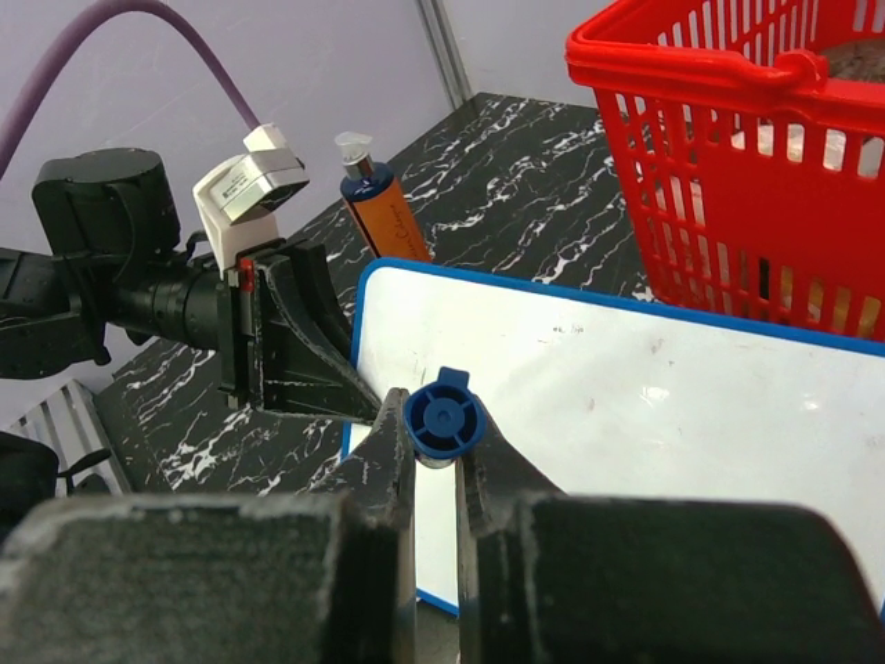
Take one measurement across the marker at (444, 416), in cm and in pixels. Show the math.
Physical size: about 1.4 cm
Edges: (408, 433), (478, 401)
Size in pixels = sqrt((478 - 408)^2 + (433 - 401)^2) = 77 px
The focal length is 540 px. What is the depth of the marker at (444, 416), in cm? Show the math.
Distance = focal length * physical size / size in pixels = 540 * 1.4 / 77 = 9.8 cm
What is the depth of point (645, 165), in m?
0.362
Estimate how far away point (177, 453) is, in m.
0.559
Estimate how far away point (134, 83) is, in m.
0.625
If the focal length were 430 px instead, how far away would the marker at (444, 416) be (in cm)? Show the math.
Distance = focal length * physical size / size in pixels = 430 * 1.4 / 77 = 7.8 cm
